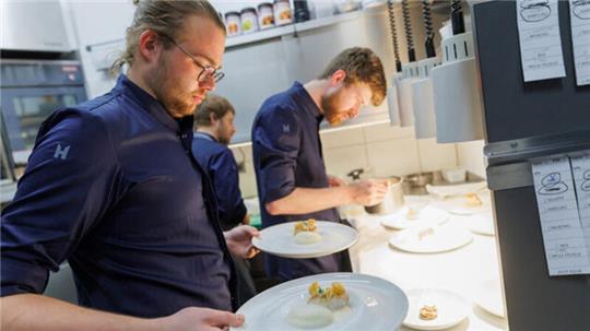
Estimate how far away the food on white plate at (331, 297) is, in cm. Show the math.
Edge pixels: (308, 295), (348, 295)
Physical size ≈ 8.2 cm
Apparent size = 348 − 308 = 40 px
Focal length ≈ 390 px
Depth = focal length × physical size ÷ apparent size = 390 × 8.2 ÷ 40 = 79.9 cm
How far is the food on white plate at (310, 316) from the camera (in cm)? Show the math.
Edge pixels: (287, 316), (333, 316)
Physical size ≈ 8.9 cm
Apparent size = 333 − 287 = 46 px
Depth = focal length × physical size ÷ apparent size = 390 × 8.9 ÷ 46 = 75.5 cm
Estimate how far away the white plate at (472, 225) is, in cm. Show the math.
Edge pixels: (454, 220), (493, 220)
Physical size ≈ 14.5 cm
Apparent size = 493 − 454 = 39 px
Depth = focal length × physical size ÷ apparent size = 390 × 14.5 ÷ 39 = 145.0 cm
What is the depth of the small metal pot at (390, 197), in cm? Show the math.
Edge pixels: (402, 177), (374, 214)
Physical size ≈ 21.4 cm
Apparent size = √((402 − 374)² + (214 − 177)²) = 46 px
Depth = focal length × physical size ÷ apparent size = 390 × 21.4 ÷ 46 = 181.4 cm
